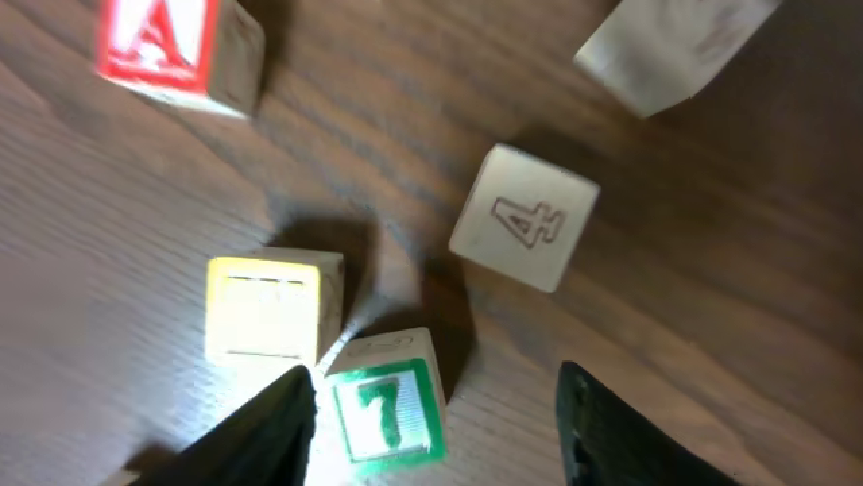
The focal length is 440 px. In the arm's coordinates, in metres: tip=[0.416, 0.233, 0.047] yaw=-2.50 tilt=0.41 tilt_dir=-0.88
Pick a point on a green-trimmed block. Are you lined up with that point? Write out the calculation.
Green-trimmed block: pixel (384, 377)
Spot straight below the gripper: (428, 370)
Gap right in the image ≈ -0.012 m
Gap up in the image ≈ -0.002 m
Image right, in the arm's axes = (cos(yaw), sin(yaw)) = (cos(-2.50), sin(-2.50)) = (-0.801, -0.598)
Image up, in the arm's axes = (-sin(yaw), cos(yaw)) = (0.598, -0.801)
Move = gap right × image right + gap up × image up = -0.012 × (-0.801, -0.598) + (-0.002) × (0.598, -0.801) = (0.008, 0.009) m
New position = tip + move = (0.416, 0.233) + (0.008, 0.009) = (0.424, 0.242) m
Length of the move = √(0.008² + 0.009²) = 0.012 m
Lined up (within 0.02 m)? 0.012 < 0.02, so yes
